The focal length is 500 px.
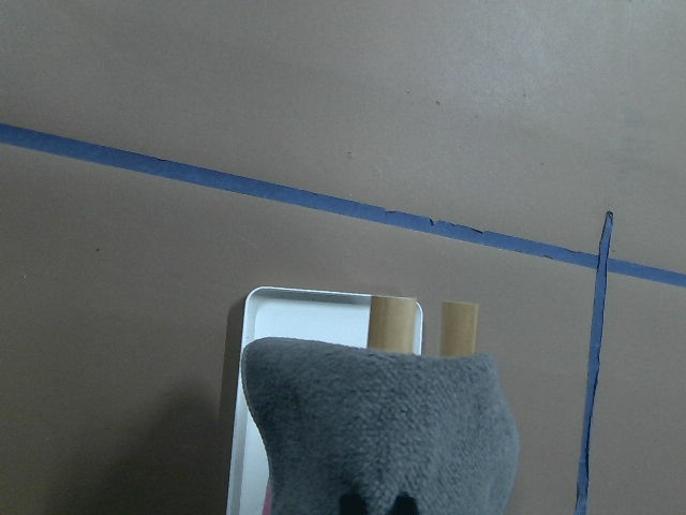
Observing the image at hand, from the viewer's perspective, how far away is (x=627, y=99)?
370 mm

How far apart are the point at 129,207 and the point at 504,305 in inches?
9.34

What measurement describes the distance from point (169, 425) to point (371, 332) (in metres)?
0.16

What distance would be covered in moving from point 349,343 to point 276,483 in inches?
5.96

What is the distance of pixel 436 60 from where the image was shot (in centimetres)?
32.7

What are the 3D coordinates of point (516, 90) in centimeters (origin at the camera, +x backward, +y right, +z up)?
(-34.3, 11.9, 11.7)

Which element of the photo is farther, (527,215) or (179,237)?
(527,215)

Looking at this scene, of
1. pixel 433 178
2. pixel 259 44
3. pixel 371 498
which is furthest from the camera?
pixel 433 178

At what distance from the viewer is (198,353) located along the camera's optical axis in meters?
0.27

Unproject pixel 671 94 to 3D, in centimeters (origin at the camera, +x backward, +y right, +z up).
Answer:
(-38.3, 25.4, 12.8)

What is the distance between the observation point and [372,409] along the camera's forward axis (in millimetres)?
131

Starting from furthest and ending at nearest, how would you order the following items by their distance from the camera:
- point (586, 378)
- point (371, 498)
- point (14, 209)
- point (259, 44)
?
point (586, 378), point (259, 44), point (14, 209), point (371, 498)

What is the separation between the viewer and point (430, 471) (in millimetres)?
127

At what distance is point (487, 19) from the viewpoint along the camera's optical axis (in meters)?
0.34

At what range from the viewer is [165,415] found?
0.877ft

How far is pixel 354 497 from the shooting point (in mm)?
121

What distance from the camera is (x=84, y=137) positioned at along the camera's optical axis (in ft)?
0.87

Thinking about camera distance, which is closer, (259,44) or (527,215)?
(259,44)

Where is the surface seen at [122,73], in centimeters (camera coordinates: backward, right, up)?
(-27.2, -12.1, 10.2)

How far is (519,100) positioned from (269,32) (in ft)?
0.57

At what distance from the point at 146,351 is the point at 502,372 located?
0.718 ft

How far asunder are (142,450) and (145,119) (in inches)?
7.00
